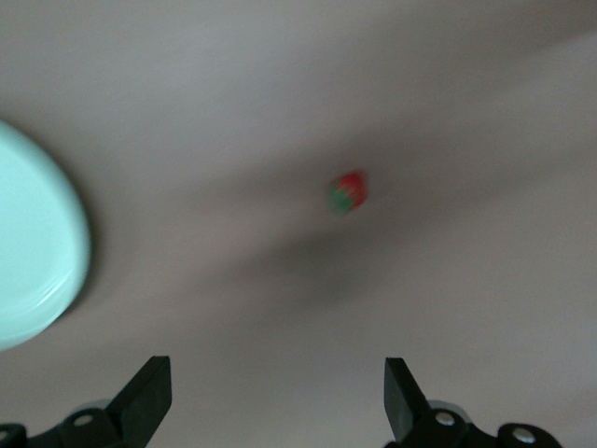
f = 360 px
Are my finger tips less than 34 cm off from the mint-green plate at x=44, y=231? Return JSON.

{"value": true}

